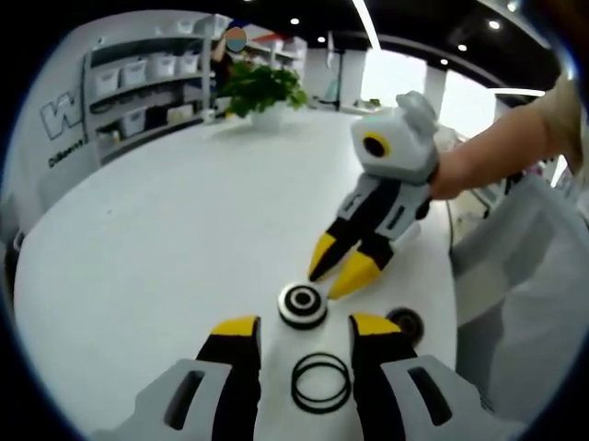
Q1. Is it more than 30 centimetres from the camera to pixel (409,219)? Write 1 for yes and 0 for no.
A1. 0

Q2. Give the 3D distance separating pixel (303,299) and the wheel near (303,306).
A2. 0.7 centimetres

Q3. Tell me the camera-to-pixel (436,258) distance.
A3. 22.3 centimetres

